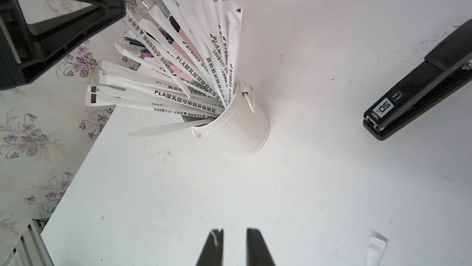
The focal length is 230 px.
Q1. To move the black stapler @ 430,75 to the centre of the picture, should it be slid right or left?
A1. left

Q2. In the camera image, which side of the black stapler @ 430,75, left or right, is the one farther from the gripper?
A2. right

